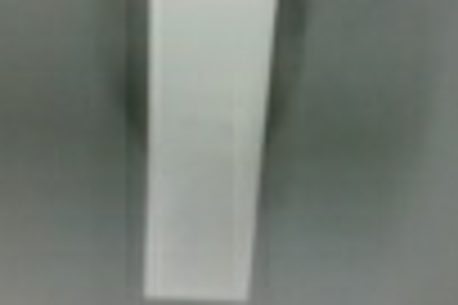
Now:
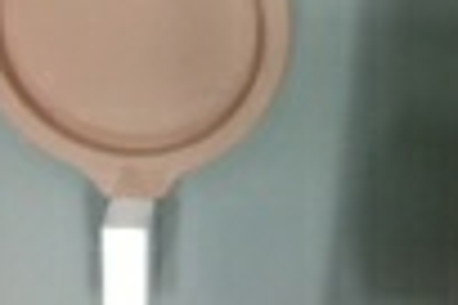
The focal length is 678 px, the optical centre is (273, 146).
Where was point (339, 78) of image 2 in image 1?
out of view
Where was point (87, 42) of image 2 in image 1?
out of view
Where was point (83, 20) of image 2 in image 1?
out of view
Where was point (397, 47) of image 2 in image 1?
out of view
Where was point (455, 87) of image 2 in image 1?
out of view
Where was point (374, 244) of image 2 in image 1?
out of view
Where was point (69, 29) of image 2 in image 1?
out of view
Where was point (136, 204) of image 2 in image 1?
out of view
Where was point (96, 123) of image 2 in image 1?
out of view
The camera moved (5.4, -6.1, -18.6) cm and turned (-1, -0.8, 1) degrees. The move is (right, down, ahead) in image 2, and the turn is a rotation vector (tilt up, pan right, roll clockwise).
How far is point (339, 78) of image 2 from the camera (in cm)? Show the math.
Same point in image 1: out of view, so can't triangulate
Estimated depth ≈ 31.0 cm
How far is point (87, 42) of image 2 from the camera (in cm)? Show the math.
Same point in image 1: out of view, so can't triangulate
Estimated depth ≈ 30.0 cm
